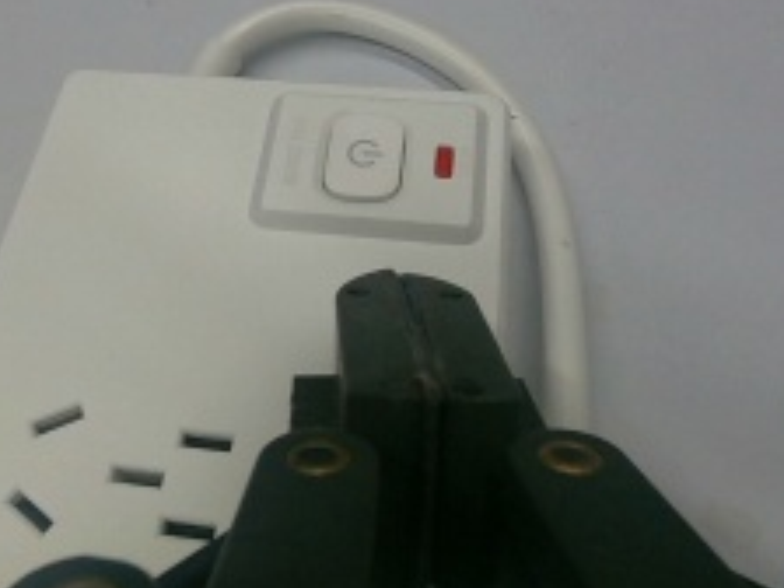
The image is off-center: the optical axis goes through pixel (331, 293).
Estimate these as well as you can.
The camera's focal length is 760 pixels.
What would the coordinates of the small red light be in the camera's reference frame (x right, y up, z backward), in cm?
(1.9, 2.4, -12.9)

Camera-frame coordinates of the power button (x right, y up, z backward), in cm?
(0.6, 2.6, -13.0)

